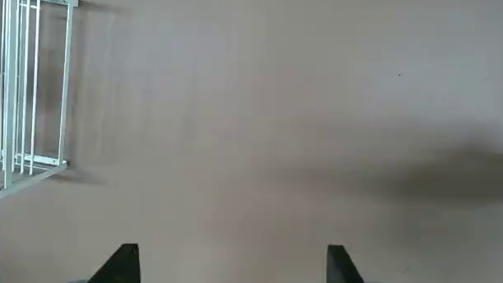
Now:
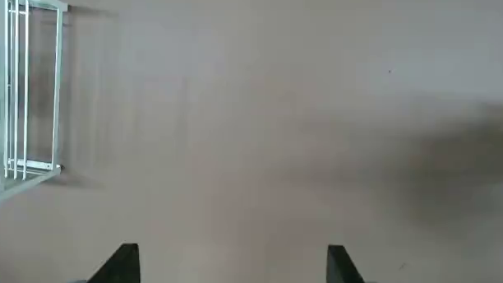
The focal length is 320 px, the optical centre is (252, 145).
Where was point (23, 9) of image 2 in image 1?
[34, 3]
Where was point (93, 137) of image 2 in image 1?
[100, 134]
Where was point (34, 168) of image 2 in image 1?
[41, 163]
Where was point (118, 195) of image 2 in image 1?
[123, 192]
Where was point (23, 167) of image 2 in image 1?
[30, 162]
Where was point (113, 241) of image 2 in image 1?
[117, 238]
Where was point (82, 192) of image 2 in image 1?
[87, 189]
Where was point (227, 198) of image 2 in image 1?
[232, 199]
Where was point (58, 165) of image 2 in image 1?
[64, 161]
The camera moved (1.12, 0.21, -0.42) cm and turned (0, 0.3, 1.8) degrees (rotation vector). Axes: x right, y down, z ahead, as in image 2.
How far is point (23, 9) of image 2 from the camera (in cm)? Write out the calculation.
Match in image 1: (34, 3)
Lens distortion: small
Corrected for the turn = (34, 3) rotated by (0, -0.3, -1.8) degrees = (27, 9)
Parallax in x = 27 − 23 = 4 px, too small to triangulate
Estimated depth ≈ 56.3 cm
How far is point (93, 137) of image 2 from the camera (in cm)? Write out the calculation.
Match in image 1: (100, 134)
Lens distortion: small
Corrected for the turn = (100, 134) rotated by (0, -0.3, -1.8) degrees = (98, 139)
Parallax in x = 98 − 93 = 5 px, too small to triangulate
Estimated depth ≈ 61.1 cm
